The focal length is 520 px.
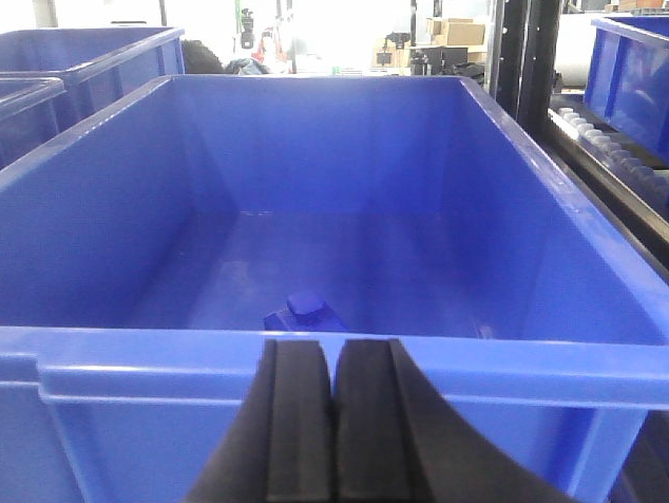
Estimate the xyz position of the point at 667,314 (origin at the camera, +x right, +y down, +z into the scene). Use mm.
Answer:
(129, 24, 204)

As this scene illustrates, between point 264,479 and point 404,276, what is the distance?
463 mm

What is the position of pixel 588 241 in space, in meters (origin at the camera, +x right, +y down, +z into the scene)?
(0.124, -0.005, 0.257)

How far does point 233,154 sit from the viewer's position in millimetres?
628

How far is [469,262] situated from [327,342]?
1.099ft

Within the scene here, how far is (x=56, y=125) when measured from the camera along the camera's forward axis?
0.59m

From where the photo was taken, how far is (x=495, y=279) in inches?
16.28

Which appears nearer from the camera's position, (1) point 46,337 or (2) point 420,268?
(1) point 46,337

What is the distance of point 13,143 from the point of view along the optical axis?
1.705 ft

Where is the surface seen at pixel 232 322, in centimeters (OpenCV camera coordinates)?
(-9.0, 6.3, 46.0)

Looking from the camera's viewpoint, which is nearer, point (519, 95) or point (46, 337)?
point (46, 337)

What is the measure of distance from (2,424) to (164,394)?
77 millimetres

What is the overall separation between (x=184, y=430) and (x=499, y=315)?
0.27m

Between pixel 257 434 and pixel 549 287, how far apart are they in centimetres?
26.3

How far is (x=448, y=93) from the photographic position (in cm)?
58.7

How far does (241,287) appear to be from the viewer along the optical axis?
512 mm

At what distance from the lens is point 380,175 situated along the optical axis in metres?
0.64

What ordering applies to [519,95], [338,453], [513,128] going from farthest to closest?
[519,95] → [513,128] → [338,453]

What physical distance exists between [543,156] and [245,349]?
26.4 centimetres

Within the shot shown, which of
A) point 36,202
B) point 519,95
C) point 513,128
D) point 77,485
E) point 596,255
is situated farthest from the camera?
point 519,95

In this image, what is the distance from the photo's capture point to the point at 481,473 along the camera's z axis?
7.0cm

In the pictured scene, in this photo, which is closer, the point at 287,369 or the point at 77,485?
the point at 287,369

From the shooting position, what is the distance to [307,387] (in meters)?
0.09
